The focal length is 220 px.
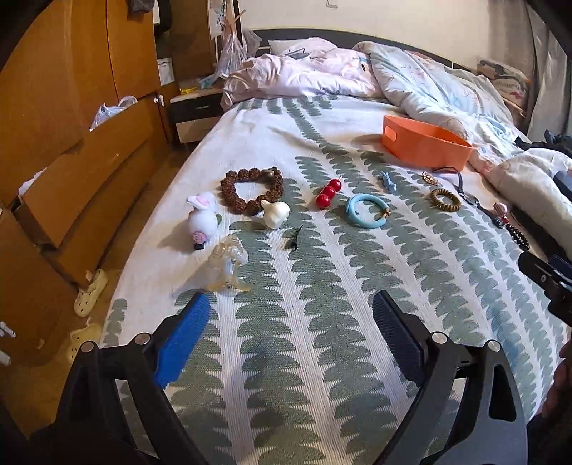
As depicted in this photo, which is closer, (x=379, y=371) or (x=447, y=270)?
(x=379, y=371)

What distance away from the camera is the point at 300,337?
175 millimetres

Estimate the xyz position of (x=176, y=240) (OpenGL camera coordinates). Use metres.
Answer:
(-0.140, -0.009, -0.255)

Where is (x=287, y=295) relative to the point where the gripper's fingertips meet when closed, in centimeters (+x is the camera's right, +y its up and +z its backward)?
(0.1, -2.5, -7.3)

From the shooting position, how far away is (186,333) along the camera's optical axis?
0.084m

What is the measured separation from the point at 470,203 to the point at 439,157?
0.110m

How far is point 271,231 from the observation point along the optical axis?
0.874 feet

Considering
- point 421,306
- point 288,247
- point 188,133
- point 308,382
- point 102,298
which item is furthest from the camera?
point 188,133

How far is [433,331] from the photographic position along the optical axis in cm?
16.2

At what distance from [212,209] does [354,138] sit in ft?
1.245

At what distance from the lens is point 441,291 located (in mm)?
188

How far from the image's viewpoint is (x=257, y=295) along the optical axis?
0.203 metres

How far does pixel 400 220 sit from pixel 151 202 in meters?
1.182

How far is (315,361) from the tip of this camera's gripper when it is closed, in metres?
0.079

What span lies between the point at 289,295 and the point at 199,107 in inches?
59.33

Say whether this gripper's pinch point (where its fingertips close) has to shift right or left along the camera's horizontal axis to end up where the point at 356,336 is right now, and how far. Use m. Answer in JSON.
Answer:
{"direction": "right", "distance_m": 0.061}

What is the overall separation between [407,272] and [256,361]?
177 millimetres

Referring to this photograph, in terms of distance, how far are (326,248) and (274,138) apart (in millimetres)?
324

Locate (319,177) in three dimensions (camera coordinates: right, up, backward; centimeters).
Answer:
(5.5, 9.4, -36.1)

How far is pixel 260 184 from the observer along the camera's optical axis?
33.5 cm

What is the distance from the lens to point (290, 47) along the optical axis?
934 mm

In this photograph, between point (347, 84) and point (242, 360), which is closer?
point (242, 360)

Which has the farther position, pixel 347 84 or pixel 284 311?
pixel 347 84

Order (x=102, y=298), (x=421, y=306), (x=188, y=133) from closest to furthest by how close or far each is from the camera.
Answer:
(x=421, y=306), (x=102, y=298), (x=188, y=133)

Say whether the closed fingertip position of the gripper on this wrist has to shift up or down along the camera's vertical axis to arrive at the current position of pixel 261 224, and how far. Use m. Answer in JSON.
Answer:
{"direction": "up", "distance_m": 0.046}

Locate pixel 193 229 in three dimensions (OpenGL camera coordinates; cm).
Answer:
(-9.9, 0.3, -21.8)

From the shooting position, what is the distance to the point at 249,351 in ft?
0.533
